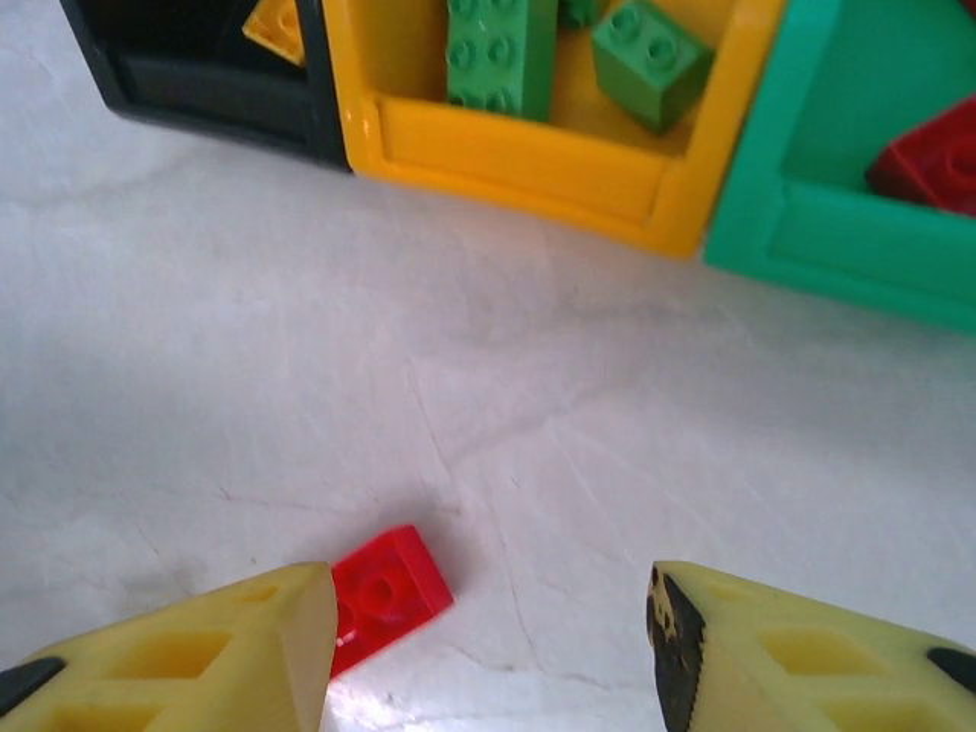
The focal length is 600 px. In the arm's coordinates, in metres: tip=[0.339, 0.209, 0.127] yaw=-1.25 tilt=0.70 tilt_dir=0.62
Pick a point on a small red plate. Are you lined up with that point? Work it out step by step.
Small red plate: at (392, 592)
Where the gripper would land if lowered vertically: (571, 538)
Gap right in the image ≈ -0.055 m
Gap up in the image ≈ -0.016 m
Image right, in the arm's axes = (cos(yaw), sin(yaw)) = (cos(-1.25), sin(-1.25)) = (0.315, -0.949)
Image up, in the arm's axes = (-sin(yaw), cos(yaw)) = (0.949, 0.315)
Move = gap right · image right + gap up · image up = -0.055 · (0.315, -0.949) + (-0.016) · (0.949, 0.315) = (-0.033, 0.047) m
New position = tip + move = (0.339, 0.209) + (-0.033, 0.047) = (0.306, 0.256) m
Distance to move = √((-0.033)² + 0.047²) = 0.057 m
Lined up (within 0.02 m)? 0.057 ≥ 0.02, so no
